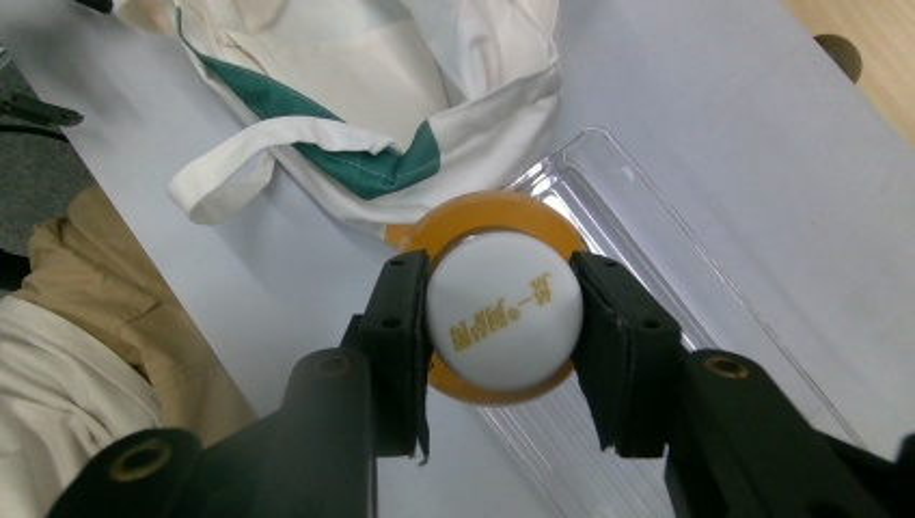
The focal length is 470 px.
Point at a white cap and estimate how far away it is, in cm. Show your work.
Location: (503, 292)
Opposite edges: (503, 232), (503, 391)
Span in the image = 391 − 232 = 159 px
Real span ≈ 3.0 cm
Distance = focal length × real span ÷ span in the image = 470 × 3.0 ÷ 159 = 8.9 cm
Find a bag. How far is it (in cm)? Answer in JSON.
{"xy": [391, 93], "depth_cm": 35.4}
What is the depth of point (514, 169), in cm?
27.1
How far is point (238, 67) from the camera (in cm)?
26.6
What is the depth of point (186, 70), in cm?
37.1
